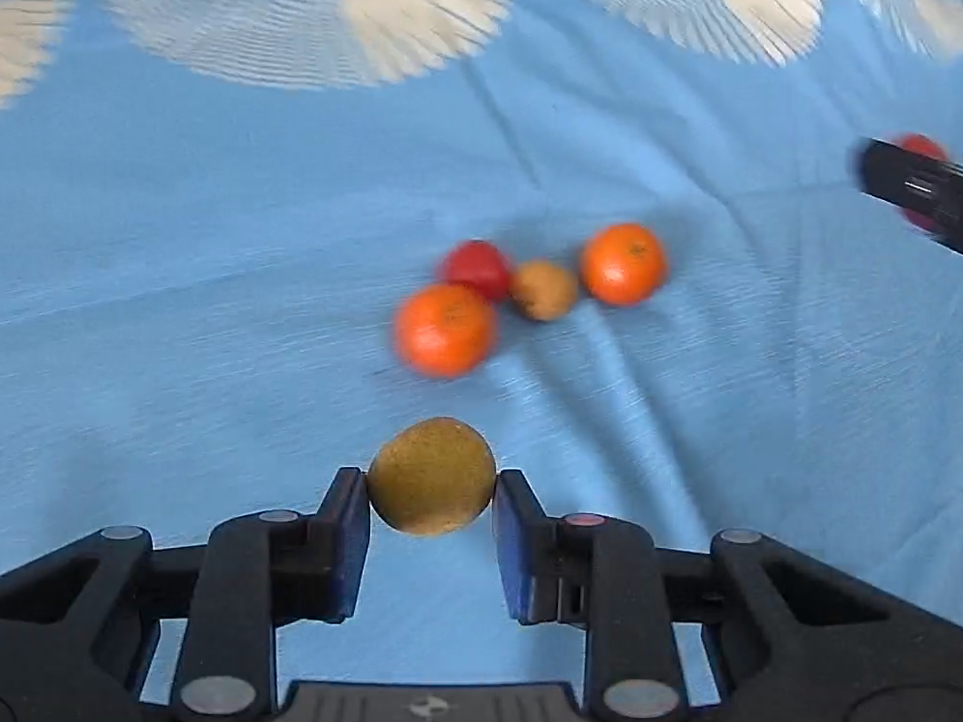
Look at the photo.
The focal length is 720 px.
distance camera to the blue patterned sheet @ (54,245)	296 mm
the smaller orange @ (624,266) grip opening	39 mm
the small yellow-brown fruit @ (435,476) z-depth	139 mm
